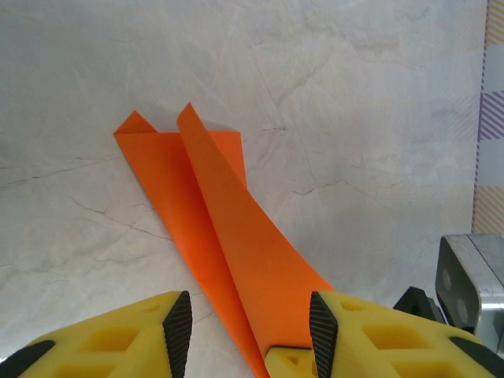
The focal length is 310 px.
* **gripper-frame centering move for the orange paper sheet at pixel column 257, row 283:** 0.5 cm right / 4.0 cm down
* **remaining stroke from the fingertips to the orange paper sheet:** 5.3 cm
